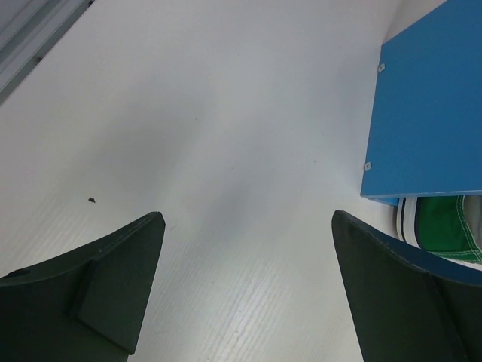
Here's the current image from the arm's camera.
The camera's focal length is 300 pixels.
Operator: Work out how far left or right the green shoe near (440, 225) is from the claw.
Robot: Right by 203mm
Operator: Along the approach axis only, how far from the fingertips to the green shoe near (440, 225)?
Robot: 81mm
